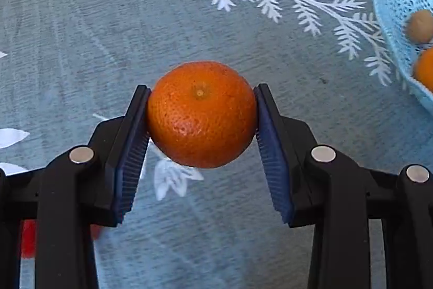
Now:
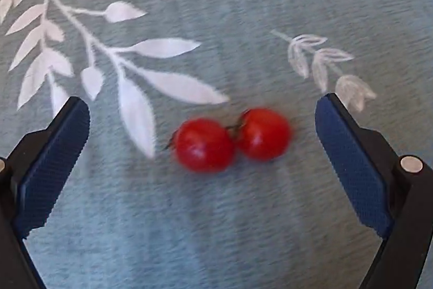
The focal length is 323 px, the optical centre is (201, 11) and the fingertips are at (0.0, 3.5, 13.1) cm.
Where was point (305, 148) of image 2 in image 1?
[118, 237]
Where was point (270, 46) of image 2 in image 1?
[89, 131]
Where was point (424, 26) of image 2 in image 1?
[280, 81]
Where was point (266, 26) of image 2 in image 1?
[89, 109]
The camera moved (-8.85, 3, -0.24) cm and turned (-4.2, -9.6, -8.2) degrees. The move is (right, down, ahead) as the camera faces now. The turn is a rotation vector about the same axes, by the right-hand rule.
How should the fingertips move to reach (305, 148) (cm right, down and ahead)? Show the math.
Same point in image 1: (118, 237)
Lens distortion: too large to triangulate
Depth by eye ≈ 14.9 cm
Right of the camera ≈ 5.3 cm
Down from the camera ≈ 7.1 cm
Offset = (right, down, depth) − fingertips = (5.3, 7.1, 14.9) − (0.0, 3.5, 13.1) = (5.3, 3.6, 1.8) cm
Between the fingers? no
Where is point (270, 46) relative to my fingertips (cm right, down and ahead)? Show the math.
Same point in image 1: (89, 131)
Lens distortion: too large to triangulate
Depth by eye ≈ 19.7 cm
Right of the camera = (x − centre x) × depth ÷ focal length = (270 − 201) × 19.7 ÷ 323 = 4.2 cm
Down from the camera = (y − centre y) × depth ÷ focal length = (46 − 11) × 19.7 ÷ 323 = 2.1 cm
Offset = (right, down, depth) − fingertips = (4.2, 2.1, 19.7) − (0.0, 3.5, 13.1) = (4.2, -1.4, 6.6) cm
Between the fingers? no
